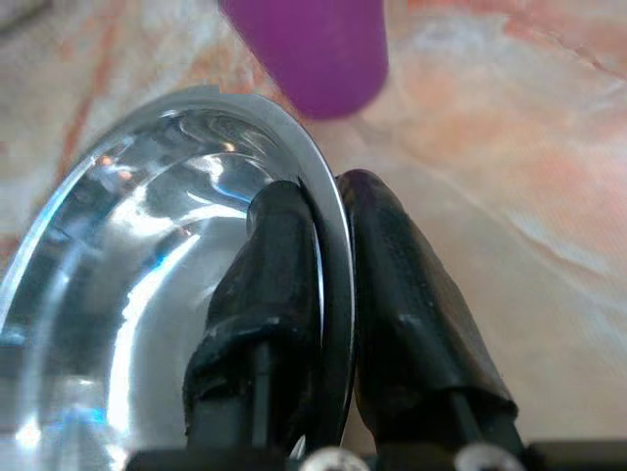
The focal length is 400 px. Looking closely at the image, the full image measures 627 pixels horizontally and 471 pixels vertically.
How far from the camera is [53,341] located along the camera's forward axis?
15.2 cm

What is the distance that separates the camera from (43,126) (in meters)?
0.356

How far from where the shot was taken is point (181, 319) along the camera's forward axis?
0.495 feet

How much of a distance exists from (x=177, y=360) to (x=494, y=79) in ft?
0.552

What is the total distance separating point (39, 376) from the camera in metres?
0.146

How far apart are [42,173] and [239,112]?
276 mm

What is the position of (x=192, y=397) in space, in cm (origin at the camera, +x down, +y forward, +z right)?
(2.6, 6.1, -1.8)

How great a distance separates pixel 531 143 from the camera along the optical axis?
0.465 ft

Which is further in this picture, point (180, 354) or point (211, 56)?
point (211, 56)

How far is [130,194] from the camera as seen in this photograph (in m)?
0.157

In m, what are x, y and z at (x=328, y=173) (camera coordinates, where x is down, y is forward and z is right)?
(-0.011, 0.079, 0.003)

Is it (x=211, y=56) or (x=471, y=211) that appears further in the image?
(x=211, y=56)

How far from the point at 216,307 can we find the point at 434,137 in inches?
5.06

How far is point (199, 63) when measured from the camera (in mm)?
289

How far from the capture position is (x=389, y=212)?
71 mm

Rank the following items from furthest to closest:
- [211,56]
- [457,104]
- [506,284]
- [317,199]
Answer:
[211,56] > [457,104] > [506,284] > [317,199]

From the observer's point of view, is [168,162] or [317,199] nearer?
[317,199]

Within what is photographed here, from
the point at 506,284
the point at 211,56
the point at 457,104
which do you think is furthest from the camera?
the point at 211,56

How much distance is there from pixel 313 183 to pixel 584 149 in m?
0.106

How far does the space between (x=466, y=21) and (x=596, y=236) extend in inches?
5.06

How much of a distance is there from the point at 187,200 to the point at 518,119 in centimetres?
13.0

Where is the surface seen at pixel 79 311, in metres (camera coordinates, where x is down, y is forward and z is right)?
(0.032, 0.158, -0.093)

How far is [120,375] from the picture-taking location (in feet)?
0.493
